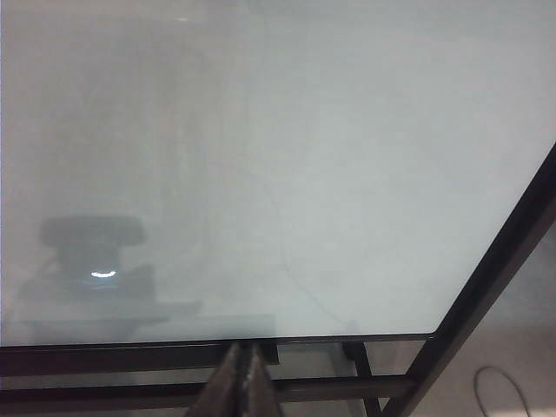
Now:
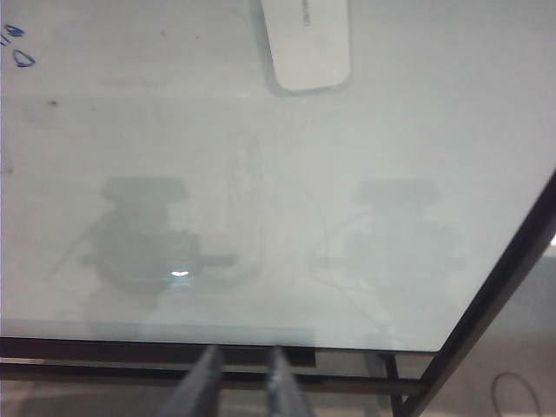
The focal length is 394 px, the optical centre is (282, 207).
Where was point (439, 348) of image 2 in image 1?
[433, 331]
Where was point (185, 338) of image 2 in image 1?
[86, 333]
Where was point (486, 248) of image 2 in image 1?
[518, 167]
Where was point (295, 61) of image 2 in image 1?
out of view
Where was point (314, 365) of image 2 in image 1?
[278, 363]
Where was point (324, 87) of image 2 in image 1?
out of view
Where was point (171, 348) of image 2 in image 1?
[65, 350]
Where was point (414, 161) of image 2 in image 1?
out of view
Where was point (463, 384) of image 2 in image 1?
[442, 382]
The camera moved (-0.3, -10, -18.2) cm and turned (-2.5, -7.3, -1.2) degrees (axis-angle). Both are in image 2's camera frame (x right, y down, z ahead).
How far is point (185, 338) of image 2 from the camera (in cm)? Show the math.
Match in image 1: (86, 333)
Lens distortion: small
Corrected for the turn = (86, 333) rotated by (2.5, 7.3, 1.2) degrees = (145, 305)
Shift in x = 145 − 185 = -40 px
Pixels from centre = 145 − 282 = -137 px
Depth = (focal length × move right − pixels from centre × move ahead) / shift = (394 × (-0.3) − (-137) × (-18.2)) / (-40) = (-118.2 − 2493.4) / (-40) = -2611.6 / (-40) = 65.3 cm
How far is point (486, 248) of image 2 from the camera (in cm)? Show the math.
Match in image 1: (518, 167)
Lens distortion: small
Corrected for the turn = (518, 167) rotated by (2.5, 7.3, 1.2) degrees = (595, 151)
Shift in x = 595 − 486 = 109 px
Pixels from centre = 595 − 282 = 313 px
Depth = (focal length × move right − pixels from centre × move ahead) / shift = (394 × (-0.3) − 313 × (-18.2)) / 109 = (-118.2 − (-5696.6)) / 109 = 5578.4 / 109 = 51.2 cm
